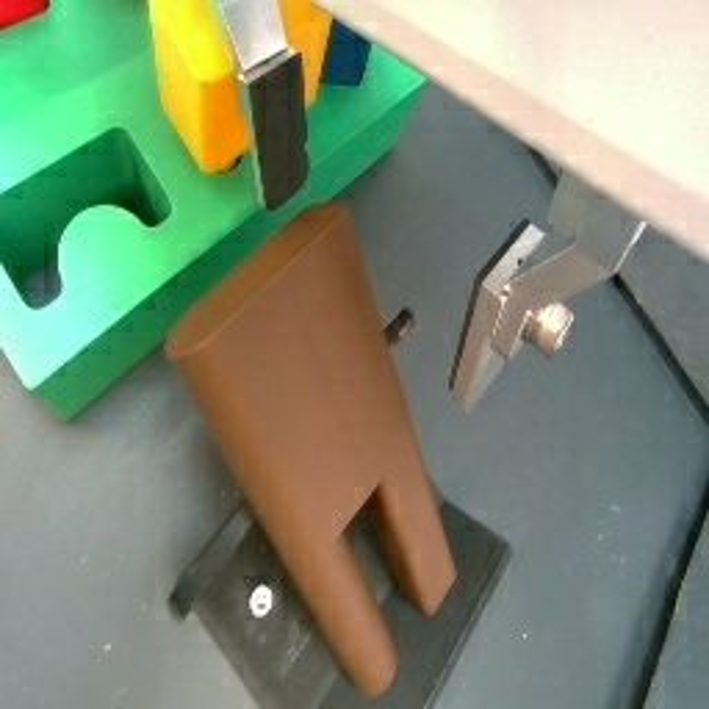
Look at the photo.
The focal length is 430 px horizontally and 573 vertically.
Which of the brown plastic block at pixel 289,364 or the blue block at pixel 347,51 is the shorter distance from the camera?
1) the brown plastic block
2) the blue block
1)
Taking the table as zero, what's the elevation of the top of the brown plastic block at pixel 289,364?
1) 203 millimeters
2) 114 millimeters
2)
